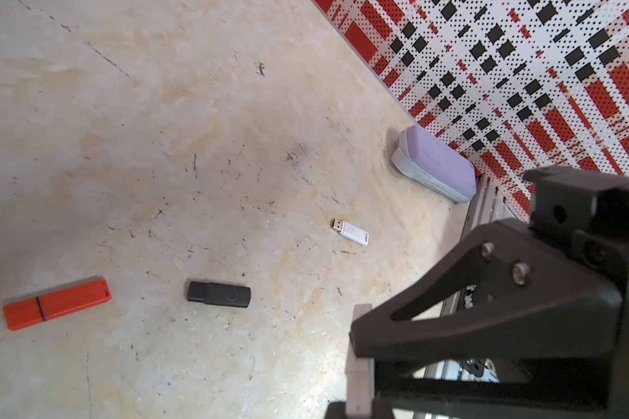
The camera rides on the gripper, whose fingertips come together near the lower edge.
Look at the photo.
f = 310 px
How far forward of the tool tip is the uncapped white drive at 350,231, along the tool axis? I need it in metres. 0.304
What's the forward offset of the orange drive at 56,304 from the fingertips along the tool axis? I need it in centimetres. 11.6
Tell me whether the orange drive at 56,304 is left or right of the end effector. left
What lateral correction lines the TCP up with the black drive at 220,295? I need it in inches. 5.0 to the left
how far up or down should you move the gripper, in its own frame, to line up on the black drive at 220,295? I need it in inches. 3.2 down
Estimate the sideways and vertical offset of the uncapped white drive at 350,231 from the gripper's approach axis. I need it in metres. 0.007 to the left, 0.081 down
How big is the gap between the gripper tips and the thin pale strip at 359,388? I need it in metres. 0.008
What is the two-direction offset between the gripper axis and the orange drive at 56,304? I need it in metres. 0.215 to the left, 0.048 down
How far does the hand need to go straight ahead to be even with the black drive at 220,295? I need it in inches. 6.8
